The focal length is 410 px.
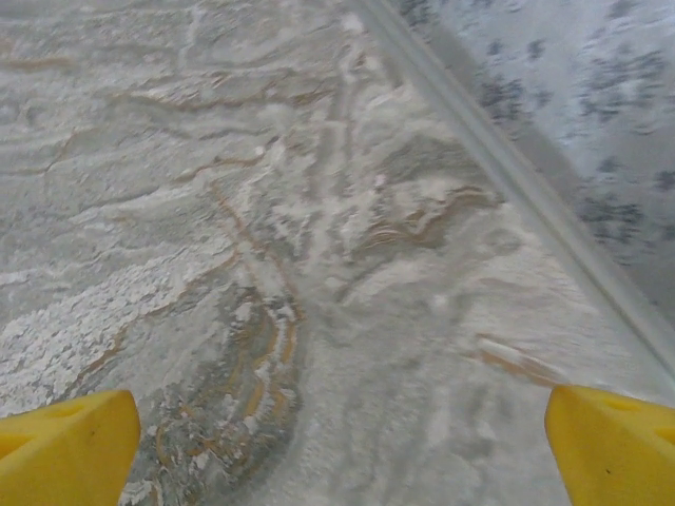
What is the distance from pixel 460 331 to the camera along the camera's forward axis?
18.2cm

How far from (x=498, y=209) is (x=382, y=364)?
10.7cm

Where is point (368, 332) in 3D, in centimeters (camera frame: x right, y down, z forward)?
(1.3, 3.4, 17.5)

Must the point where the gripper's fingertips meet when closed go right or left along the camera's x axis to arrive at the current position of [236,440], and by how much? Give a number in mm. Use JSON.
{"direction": "left", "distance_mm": 38}

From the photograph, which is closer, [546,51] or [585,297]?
[585,297]

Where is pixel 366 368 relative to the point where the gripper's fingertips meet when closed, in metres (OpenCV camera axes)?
(0.010, 0.011, 0.074)

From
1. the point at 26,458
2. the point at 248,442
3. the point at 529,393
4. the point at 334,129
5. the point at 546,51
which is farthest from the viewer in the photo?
the point at 546,51

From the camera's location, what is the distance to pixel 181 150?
0.662ft

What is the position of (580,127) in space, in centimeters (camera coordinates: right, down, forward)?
(15.5, -8.1, 26.3)

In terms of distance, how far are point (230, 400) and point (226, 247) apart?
0.07 metres

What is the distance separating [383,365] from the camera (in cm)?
17.0

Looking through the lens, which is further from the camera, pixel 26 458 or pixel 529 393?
pixel 529 393

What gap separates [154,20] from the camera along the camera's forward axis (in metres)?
0.24

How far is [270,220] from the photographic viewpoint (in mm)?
192

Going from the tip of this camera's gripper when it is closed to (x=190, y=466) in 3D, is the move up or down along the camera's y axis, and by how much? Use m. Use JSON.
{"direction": "down", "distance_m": 0.039}

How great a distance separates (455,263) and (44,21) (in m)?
0.26

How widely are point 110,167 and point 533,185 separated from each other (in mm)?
219

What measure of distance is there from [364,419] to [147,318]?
9.4 centimetres

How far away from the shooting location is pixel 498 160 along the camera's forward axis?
234 mm

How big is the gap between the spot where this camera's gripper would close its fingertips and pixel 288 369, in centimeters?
7.3

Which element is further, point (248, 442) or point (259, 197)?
point (259, 197)

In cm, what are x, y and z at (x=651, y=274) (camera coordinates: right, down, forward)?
(20.0, 1.3, 26.1)

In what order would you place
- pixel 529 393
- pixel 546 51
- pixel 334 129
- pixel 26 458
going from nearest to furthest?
pixel 26 458
pixel 529 393
pixel 334 129
pixel 546 51

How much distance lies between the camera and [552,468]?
161 mm

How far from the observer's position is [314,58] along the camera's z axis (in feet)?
0.81

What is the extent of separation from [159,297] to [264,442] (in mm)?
71

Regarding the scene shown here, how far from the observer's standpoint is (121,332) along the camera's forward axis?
159 millimetres
